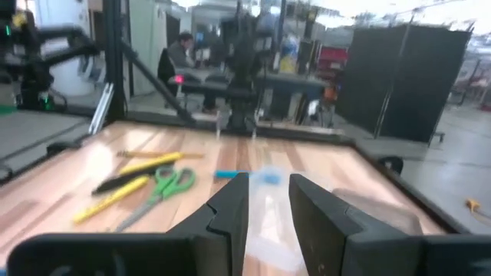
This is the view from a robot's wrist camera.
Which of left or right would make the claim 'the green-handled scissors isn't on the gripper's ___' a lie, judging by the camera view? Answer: Left
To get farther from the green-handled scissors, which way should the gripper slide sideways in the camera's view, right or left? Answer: Right
